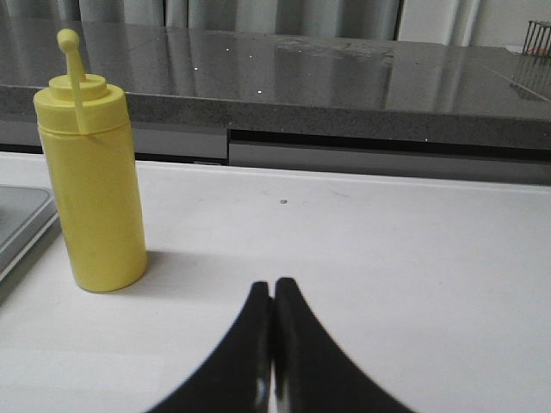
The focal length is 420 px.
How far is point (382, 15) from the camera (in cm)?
105.8
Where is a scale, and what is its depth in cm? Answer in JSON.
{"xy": [27, 208], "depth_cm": 40.4}
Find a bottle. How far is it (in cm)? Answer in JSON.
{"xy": [84, 132], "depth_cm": 29.0}
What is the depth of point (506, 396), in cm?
29.0
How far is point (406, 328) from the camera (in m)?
0.341
